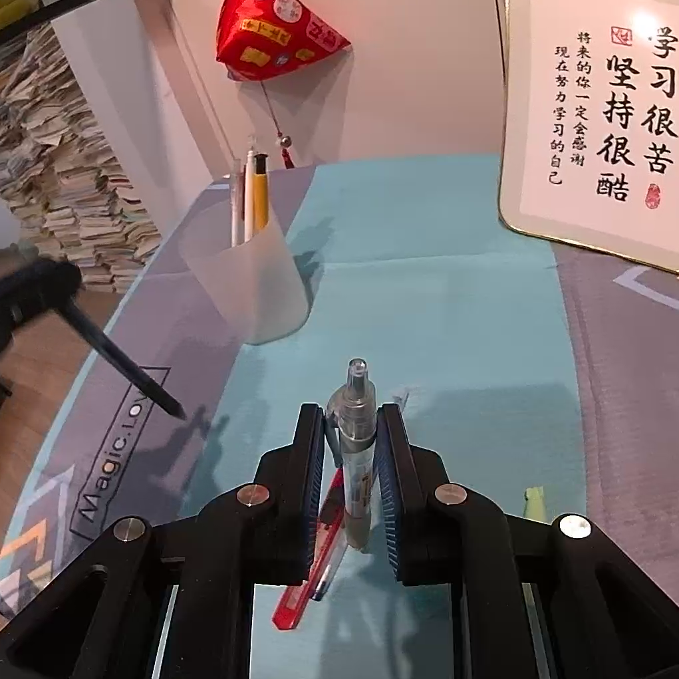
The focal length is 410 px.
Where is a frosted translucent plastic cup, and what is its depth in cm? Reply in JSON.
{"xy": [253, 284], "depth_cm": 27.7}
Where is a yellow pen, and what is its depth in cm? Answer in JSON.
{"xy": [261, 197], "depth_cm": 27.3}
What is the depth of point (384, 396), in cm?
26.5
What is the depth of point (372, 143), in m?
0.68
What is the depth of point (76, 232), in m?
1.16
